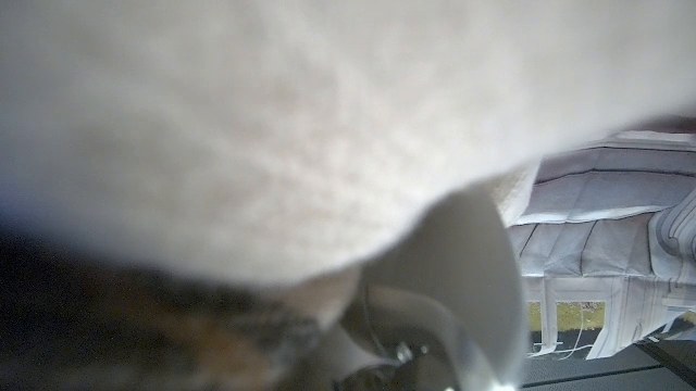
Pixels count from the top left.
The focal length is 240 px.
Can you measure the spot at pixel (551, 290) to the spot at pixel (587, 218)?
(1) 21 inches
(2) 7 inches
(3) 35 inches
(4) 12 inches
2
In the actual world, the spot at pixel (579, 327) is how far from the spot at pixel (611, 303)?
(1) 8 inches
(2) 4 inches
2
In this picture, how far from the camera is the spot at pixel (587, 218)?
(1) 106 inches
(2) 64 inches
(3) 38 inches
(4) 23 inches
4
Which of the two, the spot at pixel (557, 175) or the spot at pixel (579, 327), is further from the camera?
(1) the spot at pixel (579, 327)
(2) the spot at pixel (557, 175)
1
